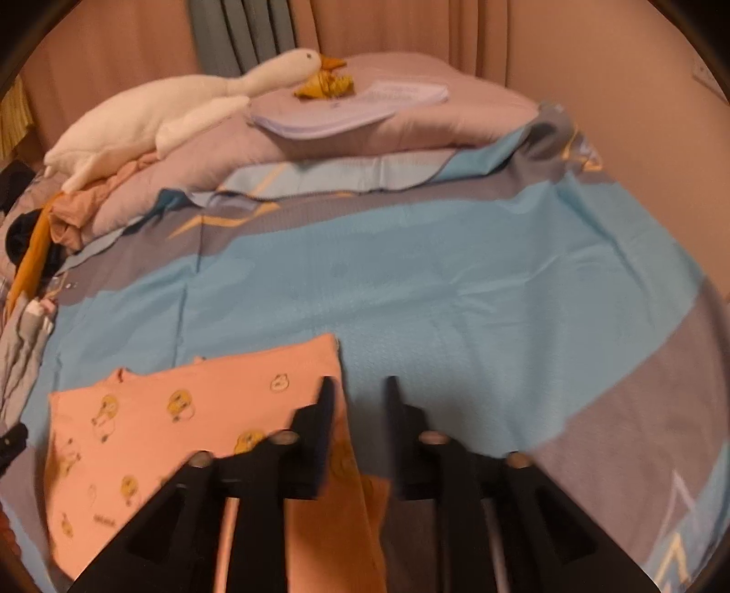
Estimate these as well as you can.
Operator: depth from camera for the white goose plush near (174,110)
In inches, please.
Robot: approximately 15 inches
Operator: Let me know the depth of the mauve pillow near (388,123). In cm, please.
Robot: approximately 32 centimetres
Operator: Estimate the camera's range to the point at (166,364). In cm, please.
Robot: approximately 20 centimetres
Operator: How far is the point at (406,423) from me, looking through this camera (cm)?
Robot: approximately 8 centimetres
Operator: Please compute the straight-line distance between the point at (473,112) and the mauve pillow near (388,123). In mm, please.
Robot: approximately 139 millimetres
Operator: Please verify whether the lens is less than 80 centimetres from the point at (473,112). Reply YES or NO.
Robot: YES
